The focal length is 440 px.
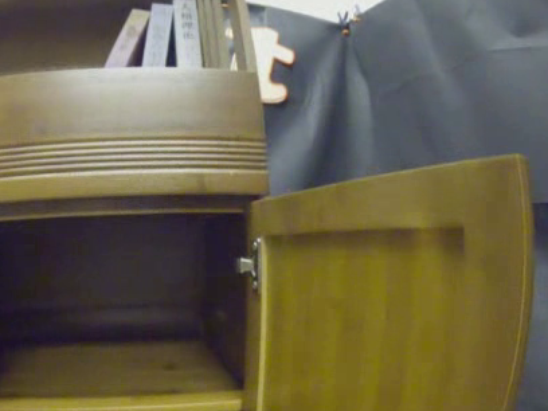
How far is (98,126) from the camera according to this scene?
37.4cm

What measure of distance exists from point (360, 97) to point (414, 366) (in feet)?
3.916

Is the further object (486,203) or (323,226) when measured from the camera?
(323,226)

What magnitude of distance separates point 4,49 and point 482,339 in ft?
2.959

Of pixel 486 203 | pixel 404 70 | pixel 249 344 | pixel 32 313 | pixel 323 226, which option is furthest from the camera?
pixel 404 70

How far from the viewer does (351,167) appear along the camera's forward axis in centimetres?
120.9

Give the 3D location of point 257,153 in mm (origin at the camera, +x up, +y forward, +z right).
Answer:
(58, 426, -14)

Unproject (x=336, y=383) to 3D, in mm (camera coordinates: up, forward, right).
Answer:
(-136, 278, 50)

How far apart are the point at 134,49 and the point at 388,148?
0.753 meters

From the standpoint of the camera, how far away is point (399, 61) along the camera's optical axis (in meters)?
1.133

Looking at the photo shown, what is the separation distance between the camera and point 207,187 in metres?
0.398

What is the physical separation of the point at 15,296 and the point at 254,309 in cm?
43.8

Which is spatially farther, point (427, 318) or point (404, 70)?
point (404, 70)

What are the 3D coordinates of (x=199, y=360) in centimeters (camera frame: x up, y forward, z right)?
(-23.1, 52.5, -9.4)

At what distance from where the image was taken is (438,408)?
191 mm

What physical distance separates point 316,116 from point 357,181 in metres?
0.969

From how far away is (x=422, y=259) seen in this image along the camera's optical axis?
0.223 m

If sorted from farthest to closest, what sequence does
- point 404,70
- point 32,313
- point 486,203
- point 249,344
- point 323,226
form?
1. point 404,70
2. point 32,313
3. point 249,344
4. point 323,226
5. point 486,203

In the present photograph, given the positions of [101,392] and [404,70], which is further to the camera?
[404,70]

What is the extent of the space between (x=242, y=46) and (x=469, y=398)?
447 mm

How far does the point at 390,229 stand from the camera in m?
0.248

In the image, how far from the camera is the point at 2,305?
572 millimetres

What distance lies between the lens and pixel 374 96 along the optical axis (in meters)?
1.249
